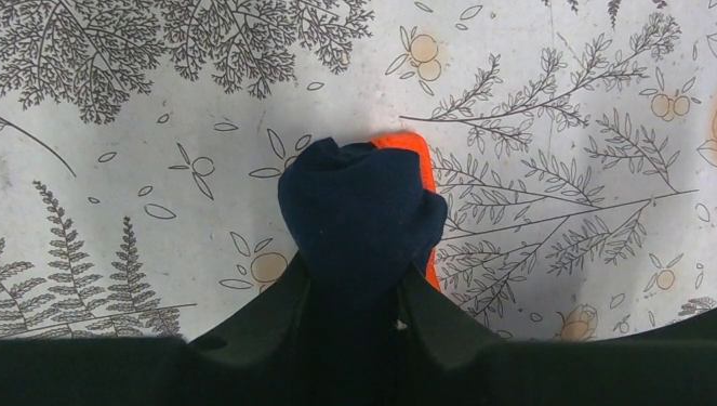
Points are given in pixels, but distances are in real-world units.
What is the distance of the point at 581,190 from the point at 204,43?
152 mm

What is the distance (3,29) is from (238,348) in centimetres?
13.0

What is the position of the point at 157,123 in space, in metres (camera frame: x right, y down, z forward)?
(-0.065, -0.025, 0.149)

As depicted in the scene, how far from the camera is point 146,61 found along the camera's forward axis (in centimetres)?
14.5

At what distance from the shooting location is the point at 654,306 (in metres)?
0.206

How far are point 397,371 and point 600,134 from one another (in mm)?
130

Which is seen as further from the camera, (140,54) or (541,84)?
(541,84)

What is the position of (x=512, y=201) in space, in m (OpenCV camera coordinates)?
(0.060, -0.001, 0.181)

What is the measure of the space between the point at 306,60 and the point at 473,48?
0.198ft

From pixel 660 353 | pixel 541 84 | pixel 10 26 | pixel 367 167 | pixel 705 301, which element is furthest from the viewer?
pixel 705 301

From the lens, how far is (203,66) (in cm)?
14.9

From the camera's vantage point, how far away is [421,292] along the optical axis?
0.103 meters

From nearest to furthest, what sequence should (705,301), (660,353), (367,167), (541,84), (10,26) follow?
(660,353) → (367,167) → (10,26) → (541,84) → (705,301)

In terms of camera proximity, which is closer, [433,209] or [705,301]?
[433,209]

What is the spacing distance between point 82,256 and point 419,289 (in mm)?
114

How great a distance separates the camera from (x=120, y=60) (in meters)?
0.144

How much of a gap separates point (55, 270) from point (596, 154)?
0.661 feet

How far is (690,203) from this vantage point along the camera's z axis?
200 mm

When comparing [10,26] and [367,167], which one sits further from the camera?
[10,26]

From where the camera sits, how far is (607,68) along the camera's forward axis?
0.179m

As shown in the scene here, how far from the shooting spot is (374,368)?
0.118 metres

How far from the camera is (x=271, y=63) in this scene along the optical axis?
153mm

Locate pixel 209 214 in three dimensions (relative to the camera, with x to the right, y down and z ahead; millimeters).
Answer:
(-51, 4, 158)
